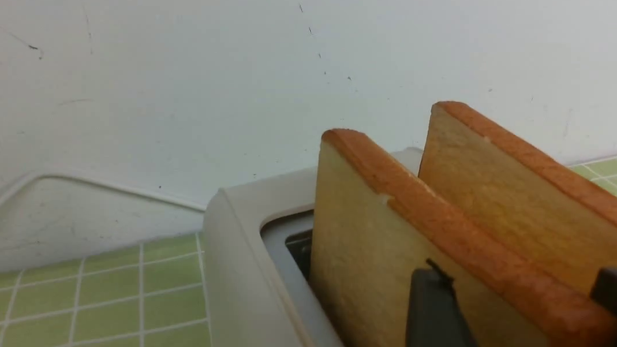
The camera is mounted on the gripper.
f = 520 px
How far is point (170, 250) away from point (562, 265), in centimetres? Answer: 37.7
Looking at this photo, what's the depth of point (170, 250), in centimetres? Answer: 46.9
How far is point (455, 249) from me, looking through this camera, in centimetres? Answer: 12.1
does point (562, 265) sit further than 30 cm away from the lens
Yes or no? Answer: no
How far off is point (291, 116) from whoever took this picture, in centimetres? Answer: 47.7
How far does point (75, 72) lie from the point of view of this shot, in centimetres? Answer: 40.2
